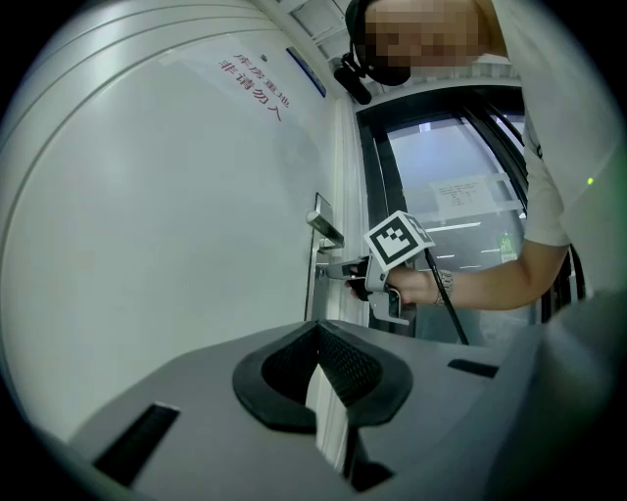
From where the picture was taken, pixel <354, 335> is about 8.5 cm away.
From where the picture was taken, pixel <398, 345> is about 6.8 cm away.
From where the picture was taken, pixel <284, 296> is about 24.3 cm away.
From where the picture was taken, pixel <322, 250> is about 33.7 cm away.
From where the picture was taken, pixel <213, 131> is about 15.1 cm away.
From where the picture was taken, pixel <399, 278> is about 20.2 cm away.
